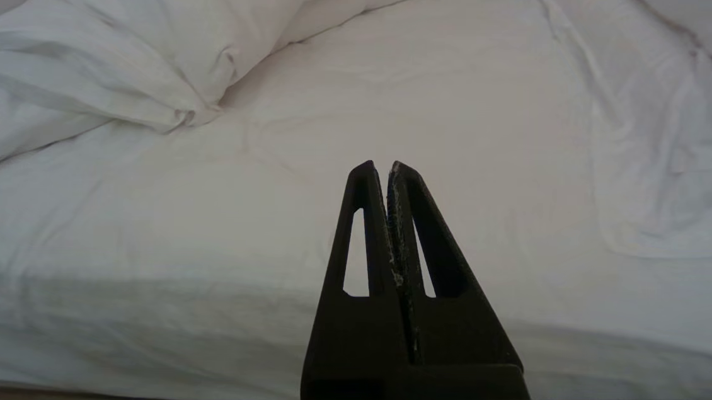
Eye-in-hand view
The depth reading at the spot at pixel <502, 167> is 49.7 cm.
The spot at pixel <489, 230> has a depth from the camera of 43.0 cm.
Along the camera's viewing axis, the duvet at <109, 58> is 49.4 cm out.
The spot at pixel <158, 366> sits 50.0 cm from the camera.
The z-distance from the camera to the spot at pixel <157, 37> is 53.7 cm.
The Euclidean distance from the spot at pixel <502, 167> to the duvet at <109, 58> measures 49.7 cm.
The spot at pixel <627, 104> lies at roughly 53.7 cm from the camera.
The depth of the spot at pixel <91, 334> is 47.3 cm.
